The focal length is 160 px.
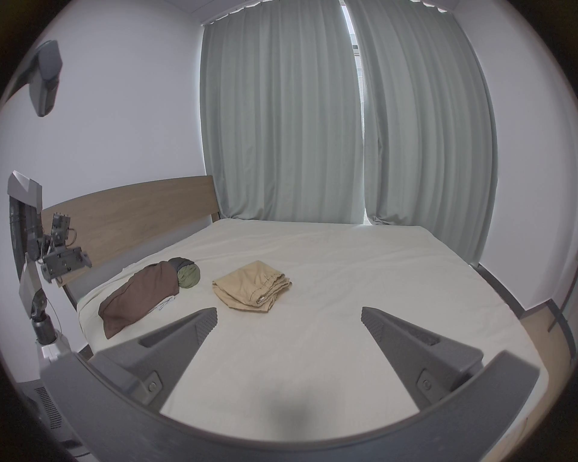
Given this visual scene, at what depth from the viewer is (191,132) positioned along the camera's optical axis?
3.992 ft

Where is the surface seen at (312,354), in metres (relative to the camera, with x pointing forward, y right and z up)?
(0.321, 0.061, -0.303)

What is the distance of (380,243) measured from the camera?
0.879m

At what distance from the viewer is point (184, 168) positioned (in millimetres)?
1206

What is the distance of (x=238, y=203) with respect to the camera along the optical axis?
5.006 ft

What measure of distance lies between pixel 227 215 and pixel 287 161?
0.839 metres

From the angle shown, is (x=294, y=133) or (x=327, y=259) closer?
(x=327, y=259)

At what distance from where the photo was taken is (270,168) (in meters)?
1.355

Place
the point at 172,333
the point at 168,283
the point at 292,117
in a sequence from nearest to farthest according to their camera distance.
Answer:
the point at 172,333 → the point at 168,283 → the point at 292,117

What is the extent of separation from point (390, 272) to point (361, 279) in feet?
0.501

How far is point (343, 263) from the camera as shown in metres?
0.711

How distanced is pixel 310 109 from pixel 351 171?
60.5 centimetres

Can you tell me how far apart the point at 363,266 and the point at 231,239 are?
84.1 centimetres

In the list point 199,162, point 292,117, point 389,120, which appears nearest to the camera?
point 389,120

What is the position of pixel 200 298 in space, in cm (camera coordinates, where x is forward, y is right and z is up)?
(52.2, -33.7, -25.6)

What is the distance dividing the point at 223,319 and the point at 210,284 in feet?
0.686

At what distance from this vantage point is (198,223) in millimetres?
1374

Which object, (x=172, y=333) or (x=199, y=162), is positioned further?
(x=199, y=162)

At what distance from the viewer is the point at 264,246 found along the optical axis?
3.104 feet

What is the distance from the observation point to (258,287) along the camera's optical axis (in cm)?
50.8

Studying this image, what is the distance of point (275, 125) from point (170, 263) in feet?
4.214

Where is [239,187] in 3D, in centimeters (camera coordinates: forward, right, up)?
(146.6, -47.6, 43.8)
